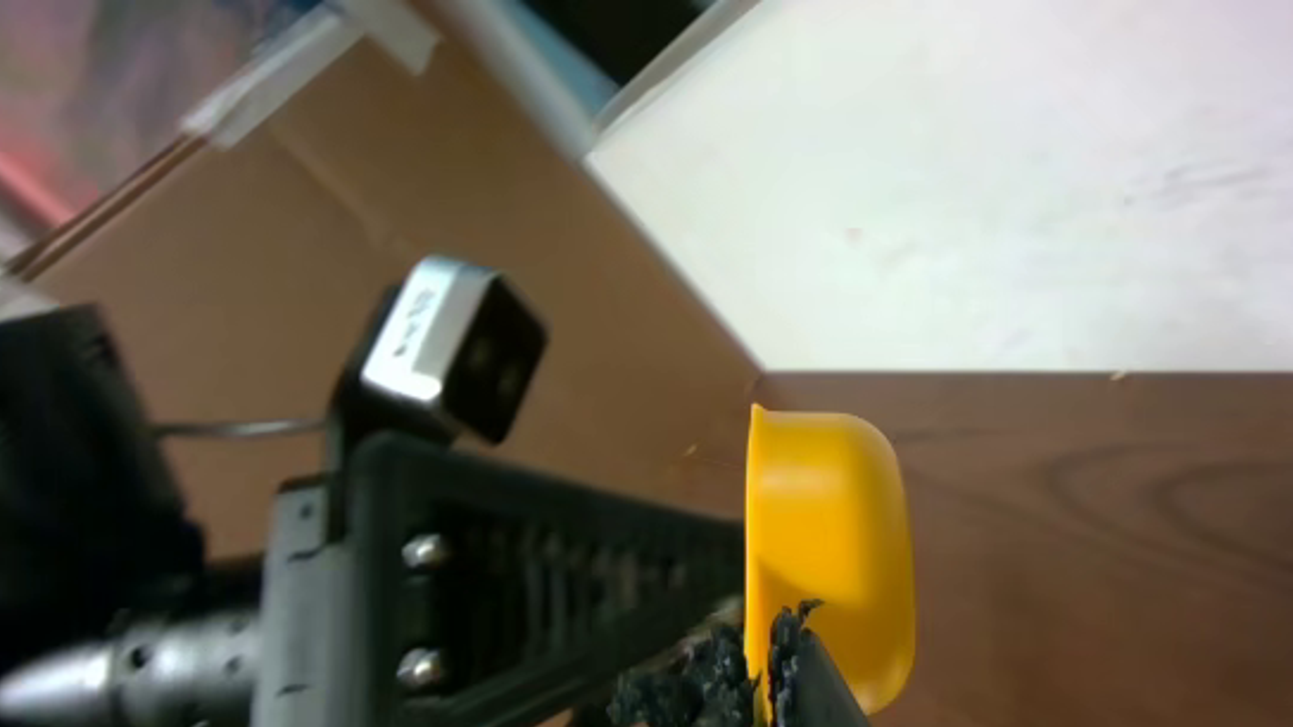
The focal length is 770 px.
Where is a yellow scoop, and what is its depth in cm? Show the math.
Position in the image: (825, 507)
Endpoints: (748, 559), (912, 562)
Size in pixels = √((912 - 748)² + (562 - 559)²) = 164 px
Physical size ≈ 2.5 cm
Depth = focal length · physical size / size in pixels = 770 · 2.5 / 164 = 11.7 cm
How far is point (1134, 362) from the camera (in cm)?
54.9
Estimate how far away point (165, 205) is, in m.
0.71
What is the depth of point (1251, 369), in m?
0.48
